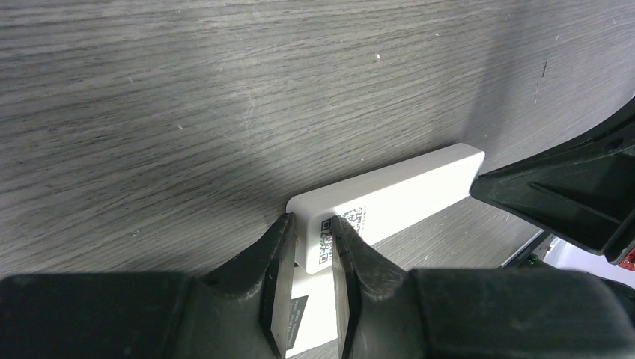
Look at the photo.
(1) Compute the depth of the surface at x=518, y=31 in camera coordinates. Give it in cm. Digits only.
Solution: 22.3
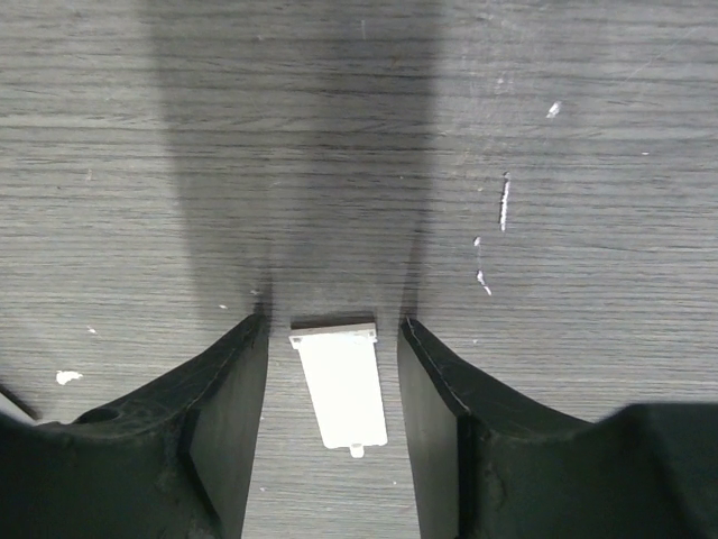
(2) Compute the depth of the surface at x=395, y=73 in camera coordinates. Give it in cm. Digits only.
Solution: 10.7
